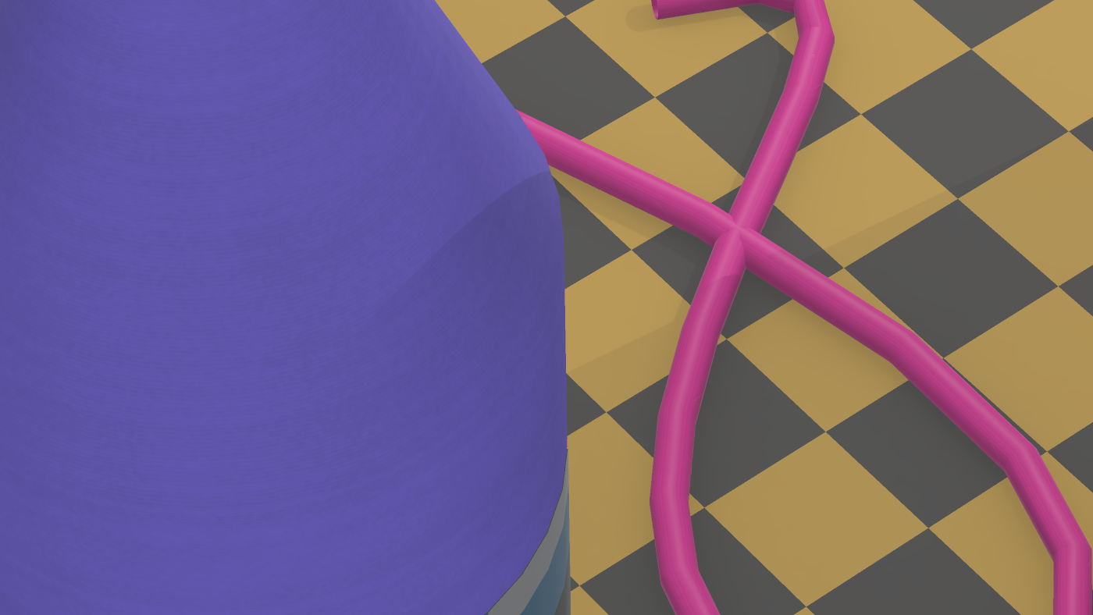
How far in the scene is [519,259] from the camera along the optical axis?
47.5cm

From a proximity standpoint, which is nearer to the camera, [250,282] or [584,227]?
[250,282]

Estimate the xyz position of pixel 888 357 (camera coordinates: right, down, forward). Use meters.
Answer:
(0.056, 0.008, 0.715)

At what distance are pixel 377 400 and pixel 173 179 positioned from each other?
34 millimetres

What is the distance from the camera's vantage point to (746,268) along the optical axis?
73.0 cm

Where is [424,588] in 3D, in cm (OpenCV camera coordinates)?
(-1.4, 3.1, 48.5)

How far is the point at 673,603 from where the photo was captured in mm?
682

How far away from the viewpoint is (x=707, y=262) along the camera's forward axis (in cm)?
72.8

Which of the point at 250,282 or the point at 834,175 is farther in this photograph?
the point at 834,175

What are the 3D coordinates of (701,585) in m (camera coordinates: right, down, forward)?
(0.024, 0.043, 0.682)

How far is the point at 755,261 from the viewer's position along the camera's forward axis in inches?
28.64

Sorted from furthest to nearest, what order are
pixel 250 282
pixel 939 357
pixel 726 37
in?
pixel 726 37 → pixel 939 357 → pixel 250 282

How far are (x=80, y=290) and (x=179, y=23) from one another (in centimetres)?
3.3

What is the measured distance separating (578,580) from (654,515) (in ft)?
0.05

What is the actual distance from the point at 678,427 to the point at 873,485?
0.03 metres

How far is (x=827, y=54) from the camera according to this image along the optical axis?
759 mm

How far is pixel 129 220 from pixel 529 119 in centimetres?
30.2

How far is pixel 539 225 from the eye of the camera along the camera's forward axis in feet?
1.58

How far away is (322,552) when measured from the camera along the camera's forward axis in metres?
0.47

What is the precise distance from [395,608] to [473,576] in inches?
0.44

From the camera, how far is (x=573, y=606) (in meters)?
0.69

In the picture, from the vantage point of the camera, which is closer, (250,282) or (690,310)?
(250,282)

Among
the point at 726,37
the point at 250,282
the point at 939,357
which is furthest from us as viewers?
the point at 726,37
